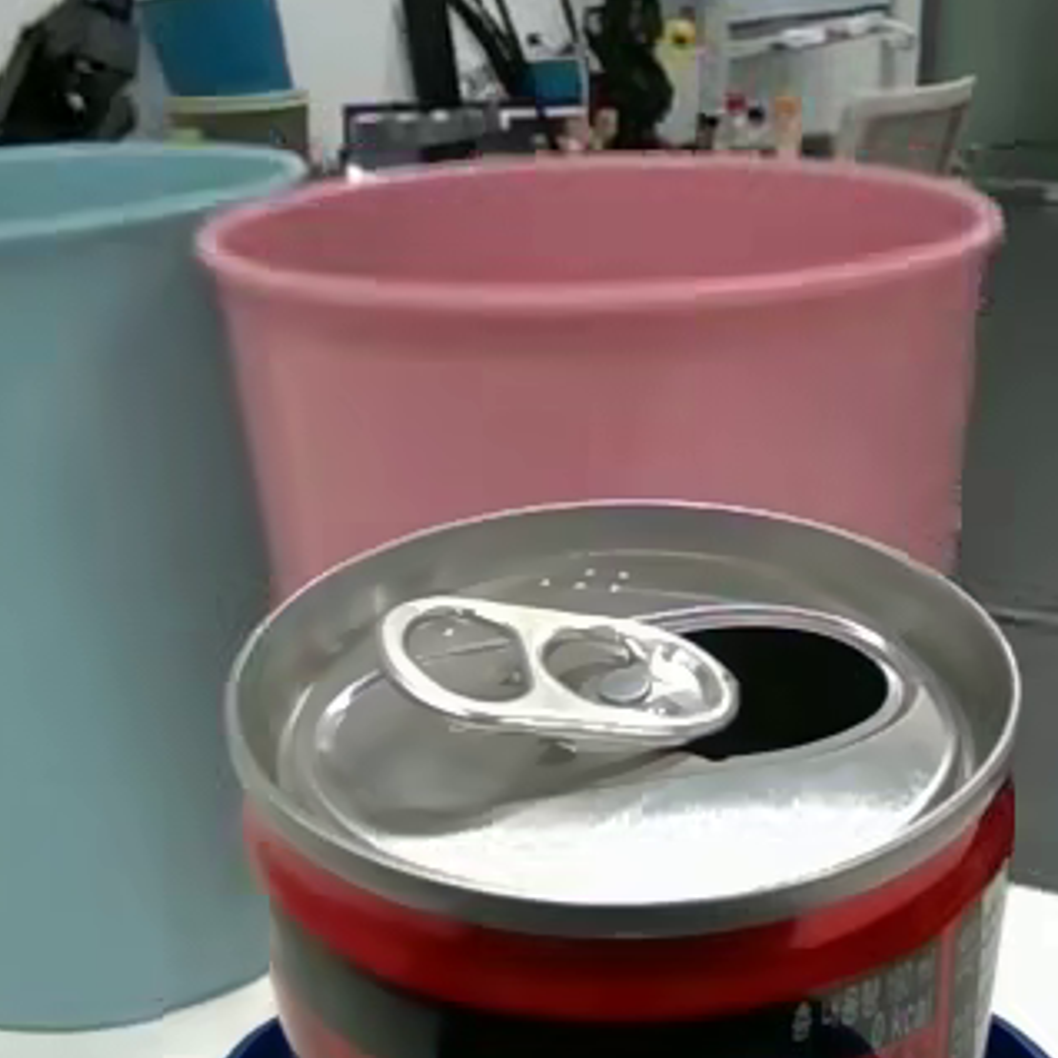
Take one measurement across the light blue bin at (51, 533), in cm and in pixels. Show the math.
Real span ≈ 26.5 cm
Edges: (71, 151), (71, 1026)
Apparent span = 1026 - 151 = 875 px
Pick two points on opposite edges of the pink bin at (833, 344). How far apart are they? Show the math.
Real span ≈ 14.1 cm
Edges: (236, 382), (974, 352)
Apparent span = √((974 - 236)² + (382 - 352)²) = 739 px
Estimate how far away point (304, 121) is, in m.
1.862
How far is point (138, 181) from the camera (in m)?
0.404
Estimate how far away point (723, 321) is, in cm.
20.5
